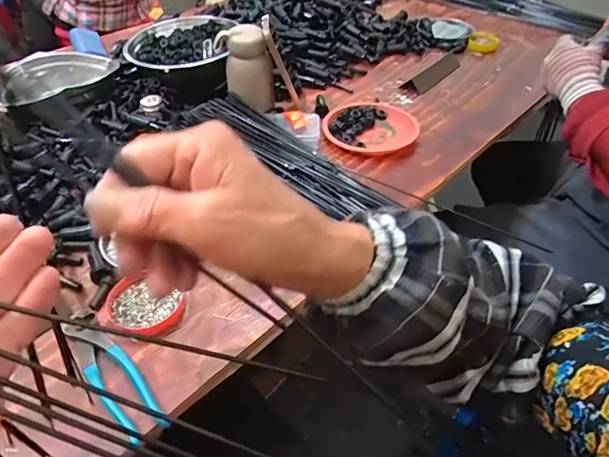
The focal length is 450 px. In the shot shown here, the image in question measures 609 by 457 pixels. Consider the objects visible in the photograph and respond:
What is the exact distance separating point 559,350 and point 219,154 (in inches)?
9.09

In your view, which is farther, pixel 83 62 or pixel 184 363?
pixel 83 62

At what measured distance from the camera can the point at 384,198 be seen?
0.589 meters

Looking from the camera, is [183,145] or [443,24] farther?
[443,24]

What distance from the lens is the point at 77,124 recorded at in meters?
0.743

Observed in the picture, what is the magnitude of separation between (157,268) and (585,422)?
238 mm

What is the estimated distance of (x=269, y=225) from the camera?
20.6cm

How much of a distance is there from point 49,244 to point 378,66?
0.889 m

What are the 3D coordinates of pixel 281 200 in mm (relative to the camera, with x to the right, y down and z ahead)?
(-11, -14, 213)

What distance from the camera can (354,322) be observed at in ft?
0.843

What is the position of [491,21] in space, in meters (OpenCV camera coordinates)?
(0.469, -0.517, 1.126)

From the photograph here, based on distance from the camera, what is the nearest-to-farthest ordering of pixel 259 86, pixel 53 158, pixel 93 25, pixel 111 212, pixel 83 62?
1. pixel 111 212
2. pixel 53 158
3. pixel 259 86
4. pixel 83 62
5. pixel 93 25

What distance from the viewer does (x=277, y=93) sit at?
855 millimetres

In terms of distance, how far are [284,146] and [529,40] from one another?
2.454 ft

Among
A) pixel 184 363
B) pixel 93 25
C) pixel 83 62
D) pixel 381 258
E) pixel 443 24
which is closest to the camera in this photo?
pixel 381 258

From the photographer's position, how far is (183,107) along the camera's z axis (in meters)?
0.806

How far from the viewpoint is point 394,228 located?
26.0 cm

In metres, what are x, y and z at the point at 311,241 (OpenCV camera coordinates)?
(0.003, 0.006, 0.218)

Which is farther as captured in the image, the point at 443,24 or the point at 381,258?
the point at 443,24

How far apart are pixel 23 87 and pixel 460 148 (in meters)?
0.763

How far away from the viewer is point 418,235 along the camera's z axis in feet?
0.831

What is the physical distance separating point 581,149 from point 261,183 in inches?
25.42

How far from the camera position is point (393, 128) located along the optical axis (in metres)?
0.780
